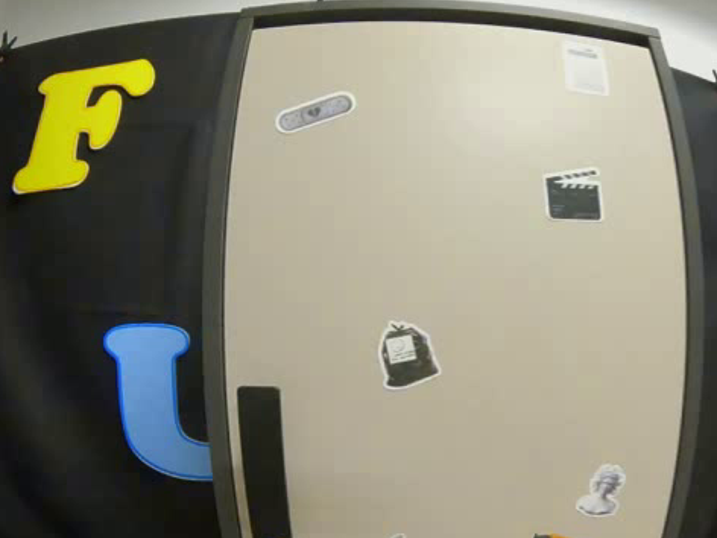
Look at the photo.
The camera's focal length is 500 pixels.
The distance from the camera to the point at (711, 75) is 93.6 centimeters.
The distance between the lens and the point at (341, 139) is 35.1 centimeters.
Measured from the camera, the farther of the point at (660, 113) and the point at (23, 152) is the point at (23, 152).
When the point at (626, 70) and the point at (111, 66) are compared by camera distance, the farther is the point at (111, 66).
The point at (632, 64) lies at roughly 34.7 centimeters from the camera.
